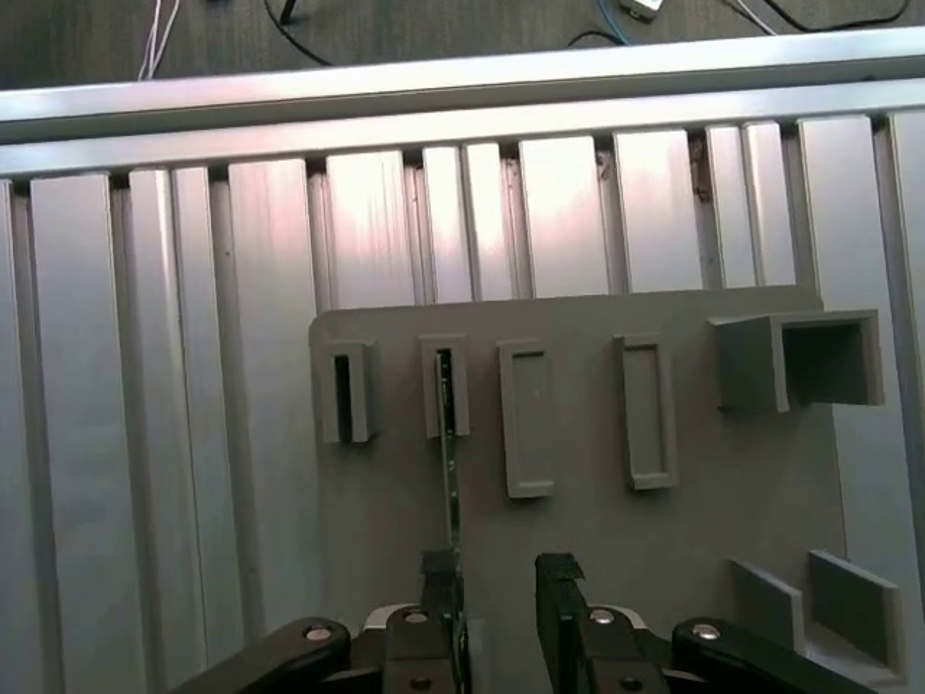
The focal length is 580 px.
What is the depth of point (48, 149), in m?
0.23
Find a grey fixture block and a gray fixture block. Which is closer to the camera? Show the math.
Grey fixture block: pixel (651, 425), depth: about 21.7 cm
Gray fixture block: pixel (782, 360), depth: about 19.0 cm
Depths: 19.0 < 21.7
Closer: gray fixture block
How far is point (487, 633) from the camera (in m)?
0.22
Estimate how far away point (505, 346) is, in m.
0.21
